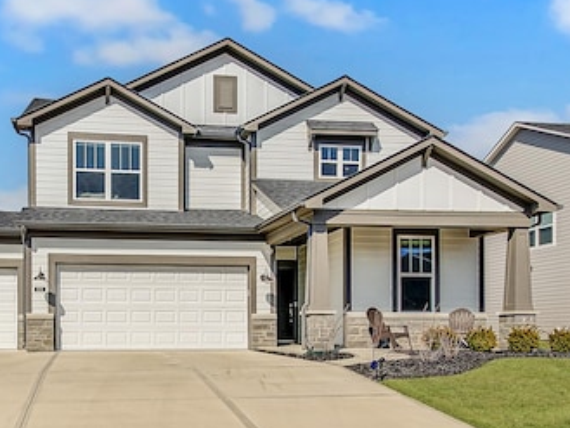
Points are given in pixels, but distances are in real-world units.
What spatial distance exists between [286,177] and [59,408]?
45.1ft

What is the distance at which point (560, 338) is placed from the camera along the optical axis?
59.6ft

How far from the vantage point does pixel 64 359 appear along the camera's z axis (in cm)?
1911

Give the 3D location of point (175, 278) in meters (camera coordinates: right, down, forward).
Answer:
(-2.66, 1.56, 22.93)

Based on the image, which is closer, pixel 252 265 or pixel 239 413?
pixel 239 413

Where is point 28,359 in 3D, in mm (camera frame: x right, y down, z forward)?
(-5280, 2996, 19315)

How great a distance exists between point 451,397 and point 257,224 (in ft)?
33.8

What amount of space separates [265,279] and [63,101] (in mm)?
6745

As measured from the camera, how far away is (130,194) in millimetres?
24191

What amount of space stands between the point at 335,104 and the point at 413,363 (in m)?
10.9

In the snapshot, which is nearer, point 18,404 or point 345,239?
point 18,404

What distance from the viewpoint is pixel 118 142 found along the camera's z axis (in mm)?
24340

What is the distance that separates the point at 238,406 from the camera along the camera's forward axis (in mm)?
12734

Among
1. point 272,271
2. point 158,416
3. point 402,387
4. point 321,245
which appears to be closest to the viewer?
point 158,416

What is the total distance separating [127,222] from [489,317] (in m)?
9.95

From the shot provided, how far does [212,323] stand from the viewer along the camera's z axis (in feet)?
75.4

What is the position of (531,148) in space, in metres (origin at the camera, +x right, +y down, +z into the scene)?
(8.27, -2.21, 31.76)

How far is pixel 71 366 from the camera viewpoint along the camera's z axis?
57.1 ft

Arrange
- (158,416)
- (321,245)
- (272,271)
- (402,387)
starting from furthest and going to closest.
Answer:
(272,271), (321,245), (402,387), (158,416)

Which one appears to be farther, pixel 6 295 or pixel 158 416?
pixel 6 295

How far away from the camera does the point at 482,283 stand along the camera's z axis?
76.3 feet

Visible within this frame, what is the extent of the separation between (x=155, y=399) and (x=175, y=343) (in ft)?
31.3

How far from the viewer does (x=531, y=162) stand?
31.7 metres
